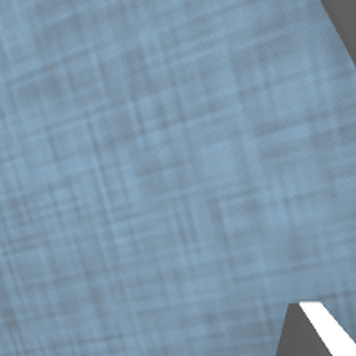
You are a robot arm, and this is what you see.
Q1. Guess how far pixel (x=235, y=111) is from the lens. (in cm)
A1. 11.7 centimetres.

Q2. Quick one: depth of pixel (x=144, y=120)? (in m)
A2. 0.119 metres.

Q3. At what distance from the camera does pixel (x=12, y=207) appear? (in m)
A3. 0.125 metres.

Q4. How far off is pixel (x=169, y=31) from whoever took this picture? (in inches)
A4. 4.6 inches.

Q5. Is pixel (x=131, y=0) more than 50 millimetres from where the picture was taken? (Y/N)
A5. Y.

